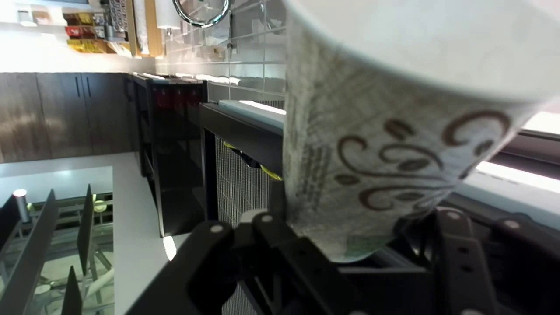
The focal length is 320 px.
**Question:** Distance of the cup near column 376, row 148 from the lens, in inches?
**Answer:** 3.3 in

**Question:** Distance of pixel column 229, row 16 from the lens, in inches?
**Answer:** 48.6 in

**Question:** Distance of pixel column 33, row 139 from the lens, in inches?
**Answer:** 121.4 in

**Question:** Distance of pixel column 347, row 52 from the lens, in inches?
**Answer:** 2.7 in

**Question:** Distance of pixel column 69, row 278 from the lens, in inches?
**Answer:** 90.8 in

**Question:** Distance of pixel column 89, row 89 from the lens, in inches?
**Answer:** 124.1 in

